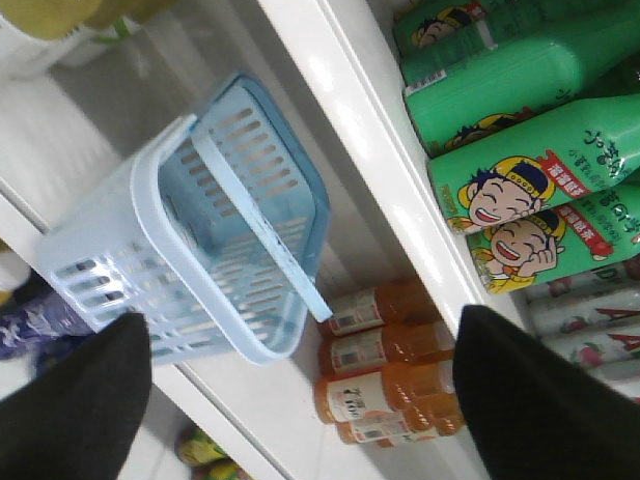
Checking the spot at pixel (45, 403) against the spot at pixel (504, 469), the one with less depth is the spot at pixel (45, 403).
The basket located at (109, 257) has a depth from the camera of 37.4 centimetres.
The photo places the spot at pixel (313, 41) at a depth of 29.3 centimetres.
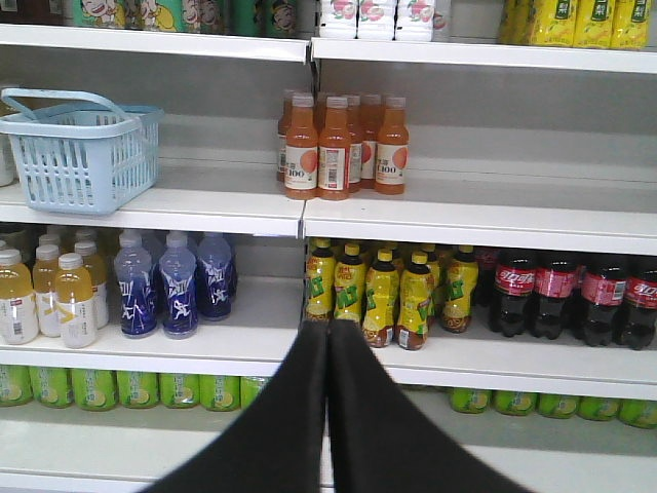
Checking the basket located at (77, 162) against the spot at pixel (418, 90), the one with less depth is the basket located at (77, 162).
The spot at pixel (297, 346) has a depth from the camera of 10.2 centimetres.
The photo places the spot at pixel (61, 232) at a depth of 107.0 centimetres.
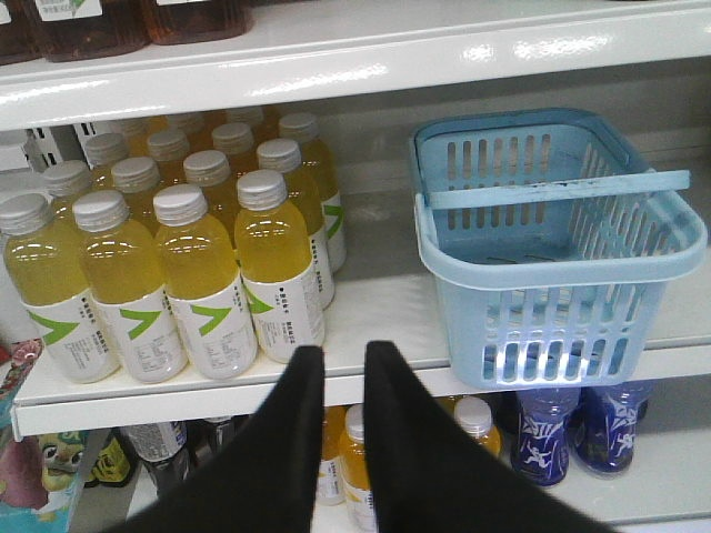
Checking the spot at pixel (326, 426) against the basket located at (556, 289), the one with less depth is the basket located at (556, 289).
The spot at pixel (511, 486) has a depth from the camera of 6.8 centimetres.
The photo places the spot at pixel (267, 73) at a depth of 34.7 centimetres.
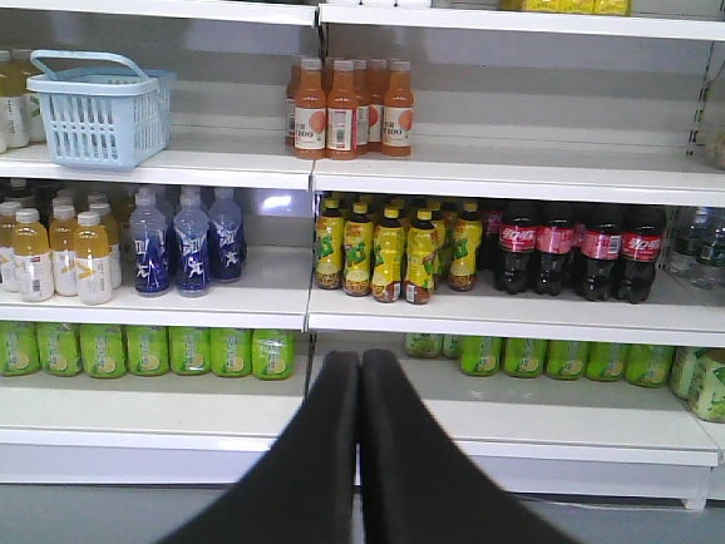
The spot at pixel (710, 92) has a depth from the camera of 142.7 centimetres.
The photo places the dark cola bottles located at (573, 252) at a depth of 140.1 centimetres.
